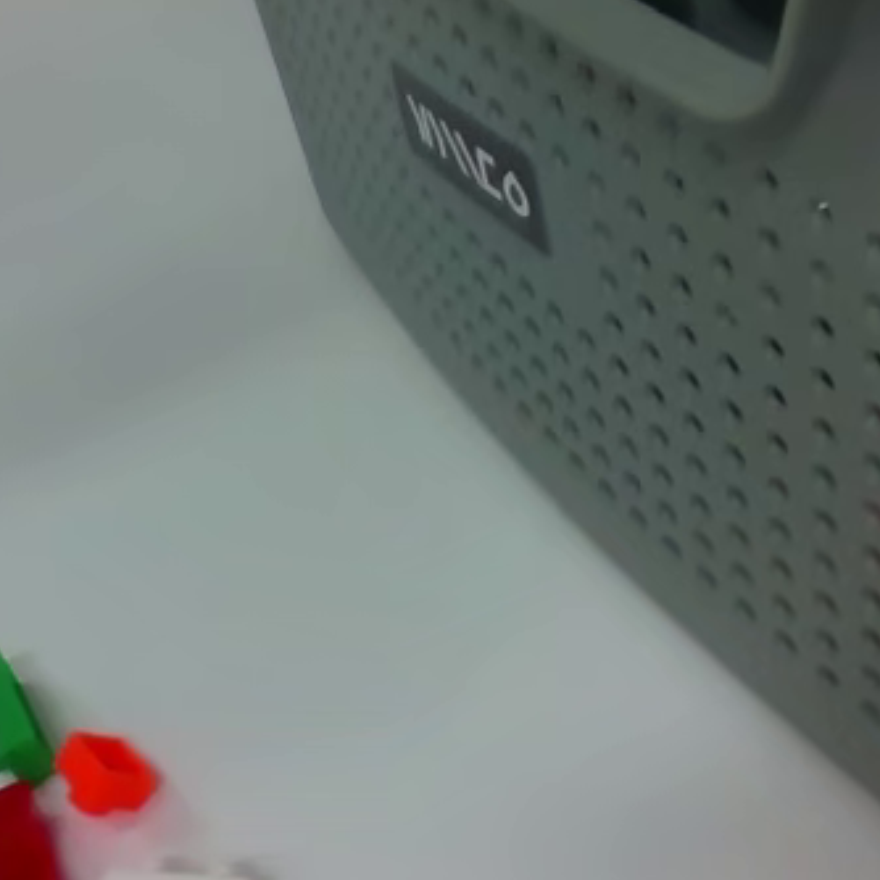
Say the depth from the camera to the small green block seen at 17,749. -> That's 35.2 centimeters.
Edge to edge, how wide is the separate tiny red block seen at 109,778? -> Approximately 2.0 centimeters.
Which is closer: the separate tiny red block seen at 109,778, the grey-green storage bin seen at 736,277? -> The nearer one is the grey-green storage bin.
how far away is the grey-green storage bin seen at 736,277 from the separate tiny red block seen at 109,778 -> Roughly 17.2 centimeters.
